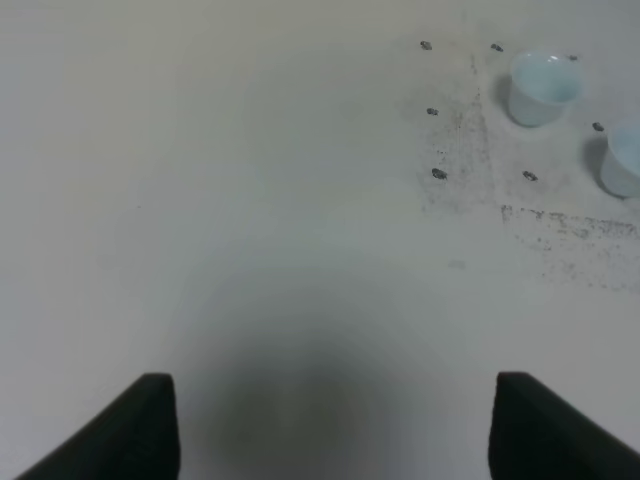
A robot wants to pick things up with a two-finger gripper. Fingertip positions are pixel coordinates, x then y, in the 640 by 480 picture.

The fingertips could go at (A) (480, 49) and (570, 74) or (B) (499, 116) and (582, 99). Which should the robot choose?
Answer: B

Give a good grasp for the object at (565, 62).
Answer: [[489, 79], [578, 121]]

